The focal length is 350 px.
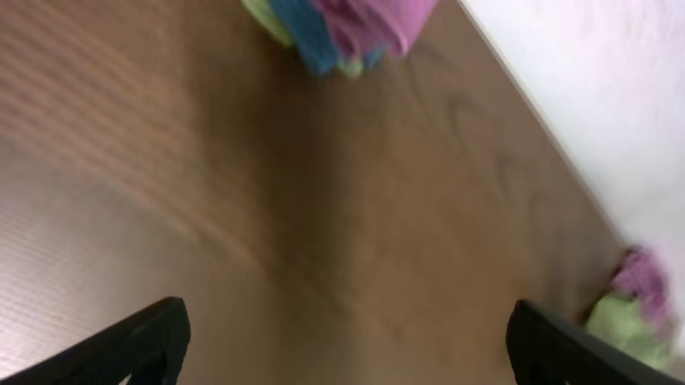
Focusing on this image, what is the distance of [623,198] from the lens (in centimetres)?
56.1

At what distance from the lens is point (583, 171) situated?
54.9 cm

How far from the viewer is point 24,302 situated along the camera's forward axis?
203 millimetres

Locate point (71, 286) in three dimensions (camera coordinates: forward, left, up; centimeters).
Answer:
(21.4, 17.1, -5.8)

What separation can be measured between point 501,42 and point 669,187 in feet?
1.107

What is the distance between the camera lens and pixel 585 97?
0.433 metres

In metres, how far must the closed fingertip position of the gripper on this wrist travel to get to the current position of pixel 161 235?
0.192

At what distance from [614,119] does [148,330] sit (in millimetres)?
547

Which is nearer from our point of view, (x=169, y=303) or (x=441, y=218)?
(x=169, y=303)

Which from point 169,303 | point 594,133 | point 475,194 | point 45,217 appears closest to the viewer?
point 169,303

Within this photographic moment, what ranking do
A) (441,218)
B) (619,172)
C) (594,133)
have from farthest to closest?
(619,172)
(594,133)
(441,218)

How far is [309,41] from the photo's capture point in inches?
10.50

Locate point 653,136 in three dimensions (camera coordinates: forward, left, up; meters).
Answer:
(0.435, -0.390, 0.072)

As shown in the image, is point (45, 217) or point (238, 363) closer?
point (45, 217)

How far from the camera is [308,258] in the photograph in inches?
12.03

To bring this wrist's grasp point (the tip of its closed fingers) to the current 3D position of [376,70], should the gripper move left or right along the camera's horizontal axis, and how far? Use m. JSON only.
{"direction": "right", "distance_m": 0.030}

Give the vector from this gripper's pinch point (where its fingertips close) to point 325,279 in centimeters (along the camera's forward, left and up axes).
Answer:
(22.2, 1.7, -4.5)

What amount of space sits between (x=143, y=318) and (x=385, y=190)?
11.23 inches

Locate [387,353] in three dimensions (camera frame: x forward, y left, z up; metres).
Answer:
(0.366, -0.045, -0.170)

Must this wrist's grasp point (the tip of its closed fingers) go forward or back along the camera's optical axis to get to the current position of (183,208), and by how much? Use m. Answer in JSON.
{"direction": "forward", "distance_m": 0.152}

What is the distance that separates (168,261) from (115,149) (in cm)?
8.3

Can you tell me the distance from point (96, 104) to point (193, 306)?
15.1 cm

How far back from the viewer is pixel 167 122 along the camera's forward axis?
23.7cm

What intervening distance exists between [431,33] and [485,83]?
0.103 metres

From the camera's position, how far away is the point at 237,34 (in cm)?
25.8

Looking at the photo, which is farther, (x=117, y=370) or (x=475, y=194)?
(x=475, y=194)

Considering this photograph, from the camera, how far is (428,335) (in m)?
0.400
